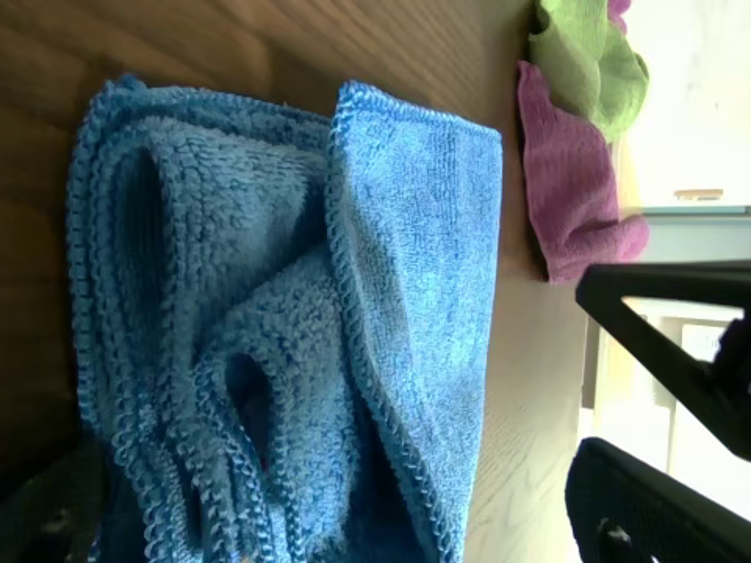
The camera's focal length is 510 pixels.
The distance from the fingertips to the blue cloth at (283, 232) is 4.7 centimeters.
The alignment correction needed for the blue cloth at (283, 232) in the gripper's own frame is 0.9 centimeters to the left and 3.4 centimeters up.
